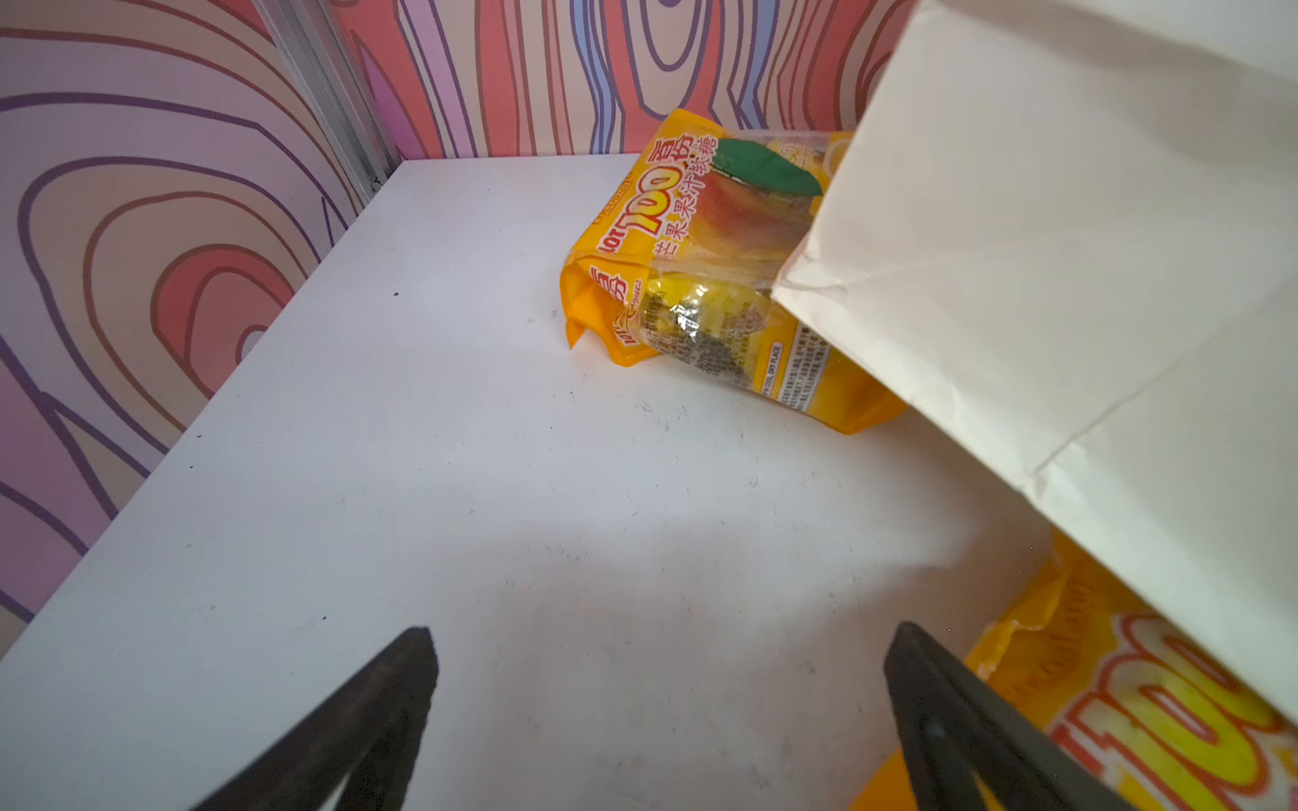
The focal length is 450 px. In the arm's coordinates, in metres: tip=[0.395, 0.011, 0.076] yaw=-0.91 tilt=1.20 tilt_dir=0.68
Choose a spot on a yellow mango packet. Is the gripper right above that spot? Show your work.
Yellow mango packet: at (673, 263)
Spot straight below the gripper: (658, 718)
Gap right in the picture ≈ 0.011 m
Gap up in the picture ≈ 0.146 m
Picture right, in the arm's axes = (cos(yaw), sin(yaw)) = (cos(-0.91), sin(-0.91)) = (0.614, -0.790)
Picture up, in the arm's axes = (-sin(yaw), cos(yaw)) = (0.790, 0.614)
Move = gap right · picture right + gap up · picture up = 0.011 · (0.614, -0.790) + 0.146 · (0.790, 0.614) = (0.122, 0.081) m
Target = tip + move = (0.395, 0.011) + (0.122, 0.081) = (0.517, 0.092) m
Length of the move = √(0.122² + 0.081²) = 0.146 m
Lined up (within 0.02 m)? 0.146 ≥ 0.02, so no
